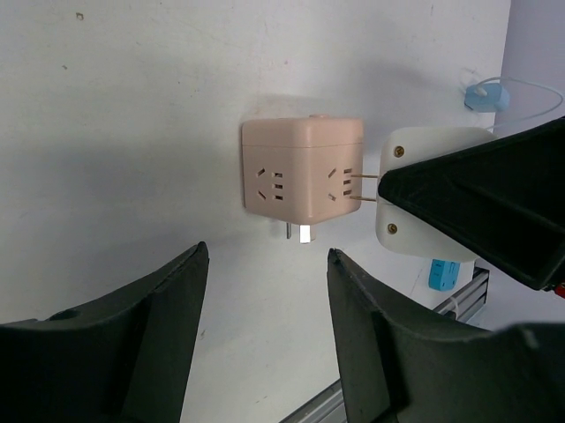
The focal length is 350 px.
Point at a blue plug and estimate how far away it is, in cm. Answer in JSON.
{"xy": [491, 99], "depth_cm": 43.3}
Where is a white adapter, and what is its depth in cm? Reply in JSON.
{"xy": [303, 163], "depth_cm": 17.9}
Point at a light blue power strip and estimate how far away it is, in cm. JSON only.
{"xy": [444, 272], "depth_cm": 46.1}
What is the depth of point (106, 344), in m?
0.064
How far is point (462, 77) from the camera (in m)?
0.437
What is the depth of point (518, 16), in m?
0.574
